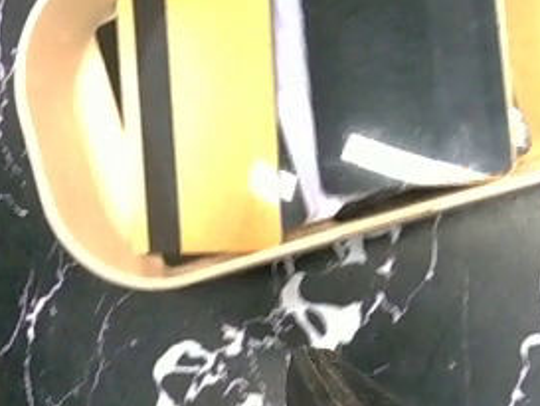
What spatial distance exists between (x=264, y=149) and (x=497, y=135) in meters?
0.066

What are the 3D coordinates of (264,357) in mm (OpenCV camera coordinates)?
(-2, 52, 258)

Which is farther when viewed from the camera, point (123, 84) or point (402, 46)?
point (123, 84)

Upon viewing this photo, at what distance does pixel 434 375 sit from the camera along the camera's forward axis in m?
0.247

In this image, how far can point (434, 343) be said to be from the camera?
0.248 m

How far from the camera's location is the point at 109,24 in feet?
0.856

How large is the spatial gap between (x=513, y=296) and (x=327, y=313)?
57 mm

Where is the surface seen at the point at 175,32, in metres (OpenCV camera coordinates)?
(-0.030, -0.053, 0.249)

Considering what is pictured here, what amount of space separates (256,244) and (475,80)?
0.256ft

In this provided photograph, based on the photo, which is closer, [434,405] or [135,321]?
[434,405]

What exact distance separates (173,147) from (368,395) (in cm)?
14.9

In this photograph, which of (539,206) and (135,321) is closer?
(539,206)

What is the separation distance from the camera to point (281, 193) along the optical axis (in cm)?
23.9

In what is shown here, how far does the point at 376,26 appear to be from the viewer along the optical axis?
236mm

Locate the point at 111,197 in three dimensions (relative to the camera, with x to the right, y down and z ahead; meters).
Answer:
(-0.054, -0.002, 0.263)

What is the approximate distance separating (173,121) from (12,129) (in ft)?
0.232

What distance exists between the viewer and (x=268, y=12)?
0.241 m

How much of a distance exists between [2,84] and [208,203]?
0.098 metres

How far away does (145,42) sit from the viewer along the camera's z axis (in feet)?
0.828

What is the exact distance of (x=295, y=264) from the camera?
25.8 cm

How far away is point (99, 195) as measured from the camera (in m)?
0.261
